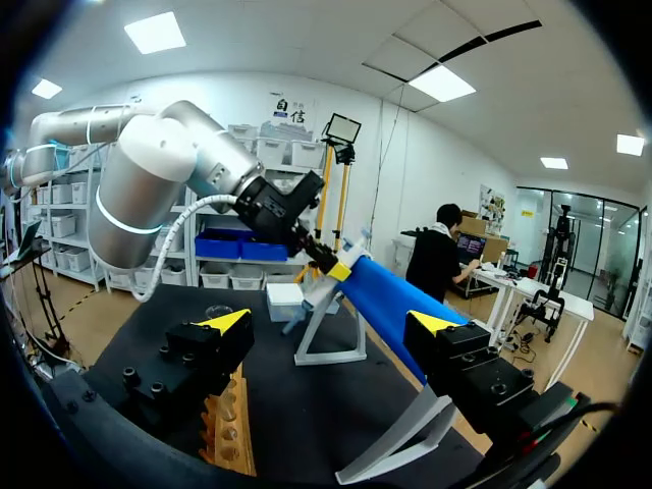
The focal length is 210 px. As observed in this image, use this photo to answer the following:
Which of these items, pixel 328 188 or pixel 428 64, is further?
pixel 328 188

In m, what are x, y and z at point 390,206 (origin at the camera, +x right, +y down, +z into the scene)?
(0.804, -0.420, 2.765)

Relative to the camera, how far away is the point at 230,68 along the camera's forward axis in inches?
68.73

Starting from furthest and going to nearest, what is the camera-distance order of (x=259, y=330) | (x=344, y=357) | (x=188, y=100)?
(x=188, y=100) > (x=259, y=330) > (x=344, y=357)

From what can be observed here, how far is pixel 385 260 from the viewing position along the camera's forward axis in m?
2.884

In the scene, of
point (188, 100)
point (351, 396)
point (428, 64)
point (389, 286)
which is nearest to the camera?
point (389, 286)

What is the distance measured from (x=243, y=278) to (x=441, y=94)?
2.981 m

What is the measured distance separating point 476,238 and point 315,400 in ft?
6.726

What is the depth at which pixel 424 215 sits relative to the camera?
2.974 metres

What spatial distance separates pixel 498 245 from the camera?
258.6cm

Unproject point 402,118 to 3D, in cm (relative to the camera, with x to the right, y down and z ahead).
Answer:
(103.2, -169.2, 259.3)

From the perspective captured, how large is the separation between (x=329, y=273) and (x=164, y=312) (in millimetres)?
542

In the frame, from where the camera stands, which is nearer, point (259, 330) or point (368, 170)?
point (259, 330)

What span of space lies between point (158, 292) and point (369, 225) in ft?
7.987

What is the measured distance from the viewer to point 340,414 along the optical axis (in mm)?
279

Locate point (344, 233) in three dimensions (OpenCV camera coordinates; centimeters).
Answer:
(17.7, -5.0, 260.6)

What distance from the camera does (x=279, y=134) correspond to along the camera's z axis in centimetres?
214.1

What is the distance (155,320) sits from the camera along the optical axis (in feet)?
1.349

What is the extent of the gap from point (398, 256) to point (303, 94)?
7.939 ft

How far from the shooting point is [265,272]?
2.083 metres

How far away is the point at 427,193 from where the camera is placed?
2928mm

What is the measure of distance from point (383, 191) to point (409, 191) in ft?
1.409

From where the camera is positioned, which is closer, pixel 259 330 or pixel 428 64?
pixel 259 330
